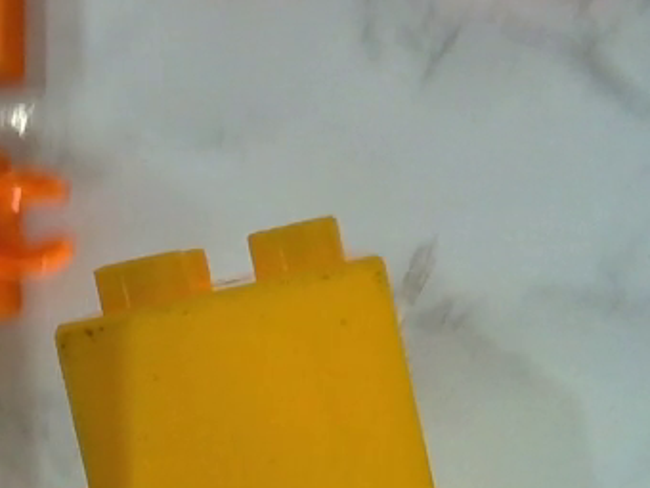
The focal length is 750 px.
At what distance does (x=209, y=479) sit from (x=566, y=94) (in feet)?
0.331

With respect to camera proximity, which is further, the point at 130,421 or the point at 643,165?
the point at 643,165

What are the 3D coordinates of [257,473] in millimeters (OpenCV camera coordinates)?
(-6, 20, 67)

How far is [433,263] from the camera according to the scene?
13.6cm

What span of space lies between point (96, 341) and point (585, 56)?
0.351ft

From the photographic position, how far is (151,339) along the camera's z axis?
66 millimetres

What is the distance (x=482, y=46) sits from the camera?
0.139 m

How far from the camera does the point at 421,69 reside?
0.455ft

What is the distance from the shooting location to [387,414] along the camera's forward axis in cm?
6.8

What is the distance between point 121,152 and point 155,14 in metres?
0.027

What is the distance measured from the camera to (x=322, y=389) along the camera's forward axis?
0.067 meters

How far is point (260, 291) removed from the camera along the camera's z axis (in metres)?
0.067

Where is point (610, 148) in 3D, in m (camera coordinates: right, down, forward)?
(0.051, -0.017, 0.136)

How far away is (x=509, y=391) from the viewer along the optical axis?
133 millimetres

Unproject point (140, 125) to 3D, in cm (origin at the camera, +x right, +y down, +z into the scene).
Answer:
(-3.5, -2.2, 14.0)

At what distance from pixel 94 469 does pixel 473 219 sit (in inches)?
3.46

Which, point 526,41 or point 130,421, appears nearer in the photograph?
point 130,421

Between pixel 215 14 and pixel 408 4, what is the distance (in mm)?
36

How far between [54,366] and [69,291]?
0.014 metres

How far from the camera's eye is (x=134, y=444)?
0.066 m
